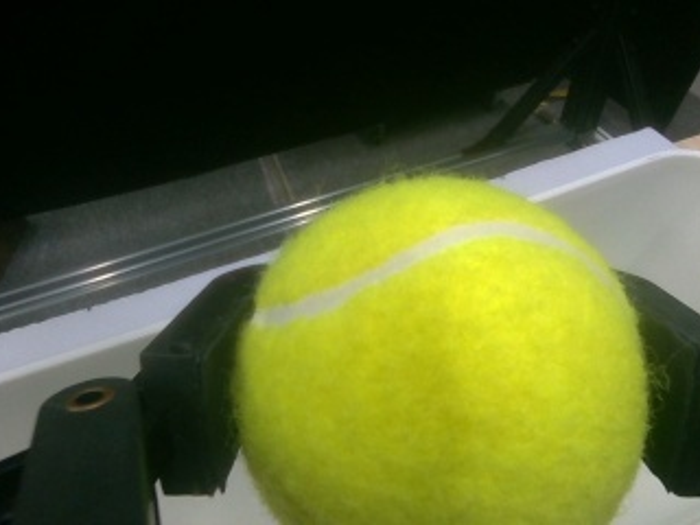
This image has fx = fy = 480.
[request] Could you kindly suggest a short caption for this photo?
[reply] Tennis ball between dark gripper jaws
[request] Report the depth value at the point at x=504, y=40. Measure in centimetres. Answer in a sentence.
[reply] The estimated depth of the point at x=504, y=40 from the camera is 116.7cm.
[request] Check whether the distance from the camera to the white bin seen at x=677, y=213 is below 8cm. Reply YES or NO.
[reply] NO
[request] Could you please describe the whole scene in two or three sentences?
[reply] A bright yellow tennis ball with a white curved seam sits between two dark gripper jaws. Behind and below it is a white container with a pale rim. The background is mostly black, with a grey surface and some shiny, pale lines running across it.
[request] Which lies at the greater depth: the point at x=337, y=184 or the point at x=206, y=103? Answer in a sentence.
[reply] Comparing the point at x=206, y=103 and the point at x=337, y=184, the more distant object is the point at x=337, y=184.
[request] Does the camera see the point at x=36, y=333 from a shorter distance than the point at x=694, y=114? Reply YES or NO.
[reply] YES
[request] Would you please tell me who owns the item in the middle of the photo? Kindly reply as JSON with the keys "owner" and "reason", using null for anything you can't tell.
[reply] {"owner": null, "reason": "The photo does not show who owns it."}
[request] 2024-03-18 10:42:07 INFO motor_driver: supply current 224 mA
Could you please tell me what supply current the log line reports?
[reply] The log line reports a supply current of 224 mA.
